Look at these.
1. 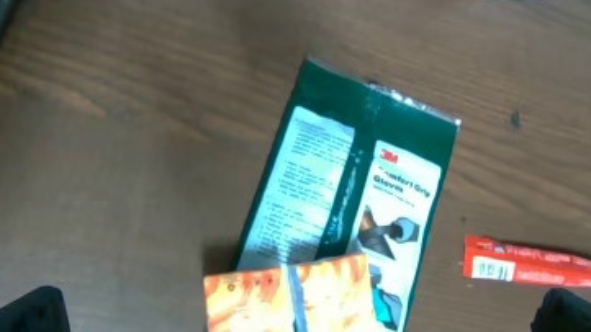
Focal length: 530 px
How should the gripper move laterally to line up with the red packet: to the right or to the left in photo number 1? right
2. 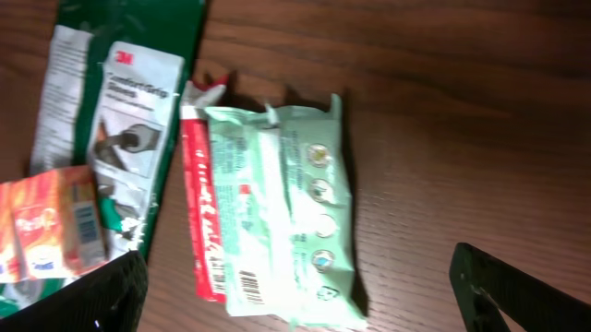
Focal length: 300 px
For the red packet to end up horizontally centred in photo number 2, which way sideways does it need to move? right
